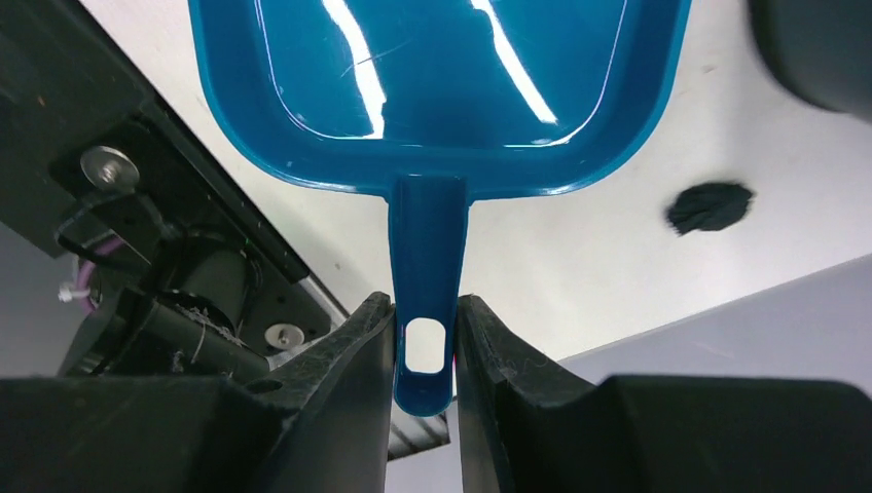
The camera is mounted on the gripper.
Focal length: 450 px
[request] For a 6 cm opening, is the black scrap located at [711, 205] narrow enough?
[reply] Yes.
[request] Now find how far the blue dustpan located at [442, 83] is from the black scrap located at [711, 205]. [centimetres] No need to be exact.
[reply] 26 cm.
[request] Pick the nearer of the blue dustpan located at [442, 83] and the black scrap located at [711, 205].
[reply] The blue dustpan.
